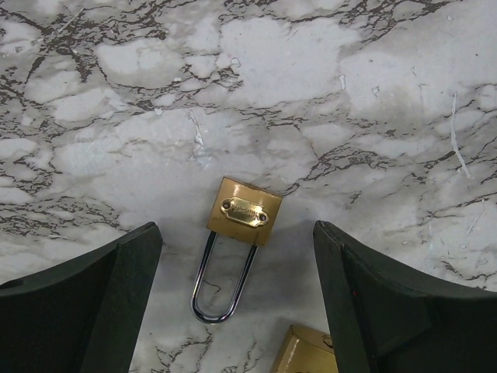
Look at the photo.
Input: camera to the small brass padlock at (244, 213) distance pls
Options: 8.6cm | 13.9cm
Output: 13.9cm
